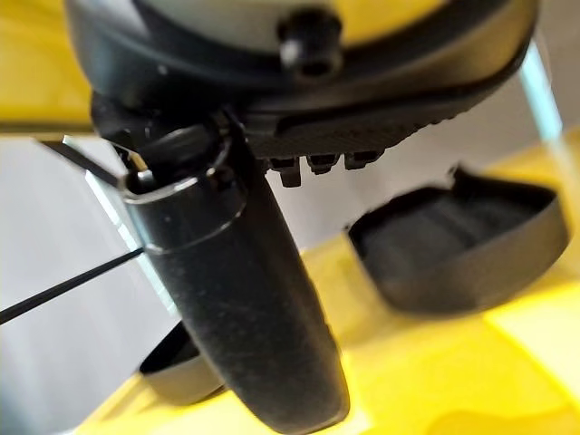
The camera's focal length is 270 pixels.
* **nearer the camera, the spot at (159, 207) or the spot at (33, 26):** The spot at (159, 207).
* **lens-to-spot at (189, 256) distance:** 52 mm.
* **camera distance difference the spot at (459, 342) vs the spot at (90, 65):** 101 mm.
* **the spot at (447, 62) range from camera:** 50 mm.
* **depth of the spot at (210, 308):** 57 mm.
